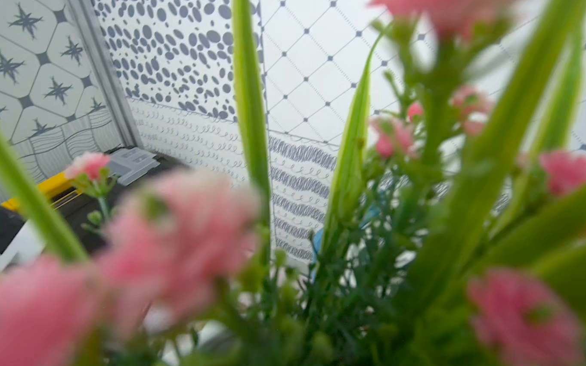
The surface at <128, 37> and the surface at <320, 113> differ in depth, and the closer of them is the surface at <320, 113>.
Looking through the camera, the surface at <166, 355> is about 65 millimetres away.
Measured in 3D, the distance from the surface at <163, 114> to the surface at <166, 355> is 609 millimetres.
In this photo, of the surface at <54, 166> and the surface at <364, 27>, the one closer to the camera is the surface at <364, 27>.
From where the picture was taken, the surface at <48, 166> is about 546 millimetres away.
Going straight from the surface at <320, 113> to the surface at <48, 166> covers 540 millimetres.
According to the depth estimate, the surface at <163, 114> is 598 millimetres from the camera.
